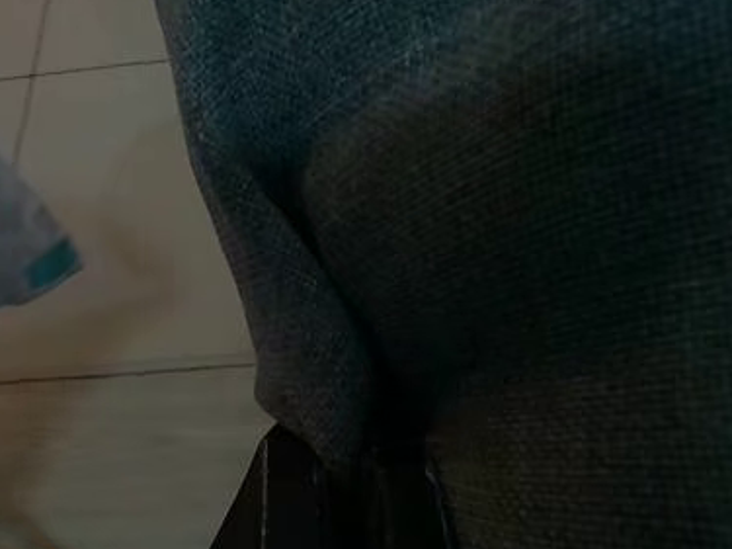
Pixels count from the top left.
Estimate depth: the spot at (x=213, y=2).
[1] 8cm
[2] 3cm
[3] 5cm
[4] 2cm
1
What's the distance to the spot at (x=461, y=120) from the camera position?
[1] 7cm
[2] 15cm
1
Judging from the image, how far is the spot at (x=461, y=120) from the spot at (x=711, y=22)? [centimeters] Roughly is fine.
2cm
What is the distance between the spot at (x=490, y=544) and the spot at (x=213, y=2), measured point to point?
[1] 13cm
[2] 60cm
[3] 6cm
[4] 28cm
3
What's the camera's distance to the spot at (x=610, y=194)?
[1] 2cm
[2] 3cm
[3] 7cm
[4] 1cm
3
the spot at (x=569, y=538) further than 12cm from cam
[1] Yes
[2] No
2
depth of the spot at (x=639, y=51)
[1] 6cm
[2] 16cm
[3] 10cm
1
